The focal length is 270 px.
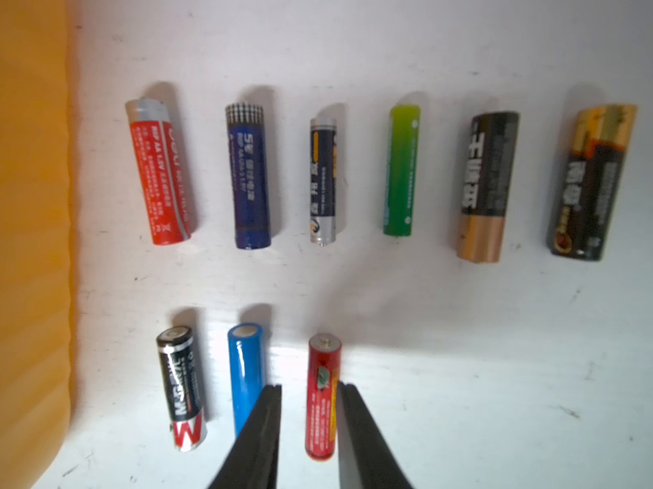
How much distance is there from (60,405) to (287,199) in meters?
0.124

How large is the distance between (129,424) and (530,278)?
0.604 feet

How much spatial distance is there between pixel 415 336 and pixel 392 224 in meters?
0.047

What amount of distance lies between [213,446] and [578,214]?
0.565 feet

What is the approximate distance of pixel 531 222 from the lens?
11.2cm

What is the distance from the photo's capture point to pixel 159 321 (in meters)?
0.112

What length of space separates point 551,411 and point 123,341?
0.188 m

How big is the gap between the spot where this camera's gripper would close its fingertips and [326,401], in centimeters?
1.6

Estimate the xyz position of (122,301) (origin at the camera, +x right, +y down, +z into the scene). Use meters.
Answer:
(-0.087, 0.022, 0.109)

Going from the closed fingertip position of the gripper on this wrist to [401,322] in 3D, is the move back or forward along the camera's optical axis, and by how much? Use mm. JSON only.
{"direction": "forward", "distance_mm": 22}

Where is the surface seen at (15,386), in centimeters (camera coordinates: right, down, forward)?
(-10.2, 4.3, 8.1)

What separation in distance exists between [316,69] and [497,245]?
8.7 cm

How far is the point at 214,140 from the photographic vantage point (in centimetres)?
10.1

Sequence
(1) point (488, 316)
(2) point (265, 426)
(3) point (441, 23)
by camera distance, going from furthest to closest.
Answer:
(1) point (488, 316) → (3) point (441, 23) → (2) point (265, 426)

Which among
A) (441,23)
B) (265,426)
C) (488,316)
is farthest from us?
(488,316)

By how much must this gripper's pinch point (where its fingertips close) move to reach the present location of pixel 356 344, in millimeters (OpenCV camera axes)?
(20, -10, 23)

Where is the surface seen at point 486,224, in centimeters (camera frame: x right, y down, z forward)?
(5.5, -0.6, 10.0)

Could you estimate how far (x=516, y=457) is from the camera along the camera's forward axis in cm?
13.1

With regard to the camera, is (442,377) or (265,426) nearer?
(265,426)

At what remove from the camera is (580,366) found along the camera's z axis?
4.89 inches

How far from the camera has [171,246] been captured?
0.107 metres

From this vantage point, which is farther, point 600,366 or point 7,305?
point 600,366

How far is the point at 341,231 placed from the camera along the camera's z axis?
0.109 meters

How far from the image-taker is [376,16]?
3.81 inches

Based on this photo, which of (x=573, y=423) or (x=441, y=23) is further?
(x=573, y=423)

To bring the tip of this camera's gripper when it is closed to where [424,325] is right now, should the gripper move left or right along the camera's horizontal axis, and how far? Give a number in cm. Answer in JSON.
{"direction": "right", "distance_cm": 4.8}

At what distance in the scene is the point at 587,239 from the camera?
0.336 ft
